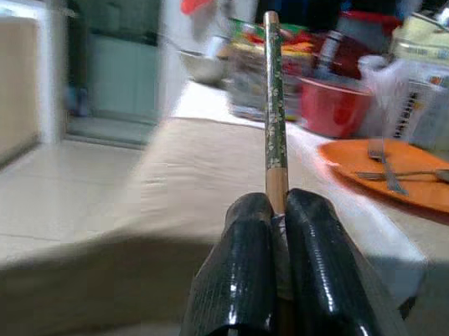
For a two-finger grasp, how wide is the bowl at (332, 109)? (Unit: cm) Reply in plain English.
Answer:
The bowl at (332, 109) is approximately 10.7 centimetres in width.
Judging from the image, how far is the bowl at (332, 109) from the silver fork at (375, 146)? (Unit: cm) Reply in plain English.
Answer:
The 3D distance between the bowl at (332, 109) and the silver fork at (375, 146) comes to 9.8 centimetres.
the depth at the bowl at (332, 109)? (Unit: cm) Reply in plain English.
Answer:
The depth of the bowl at (332, 109) is 55.1 centimetres.
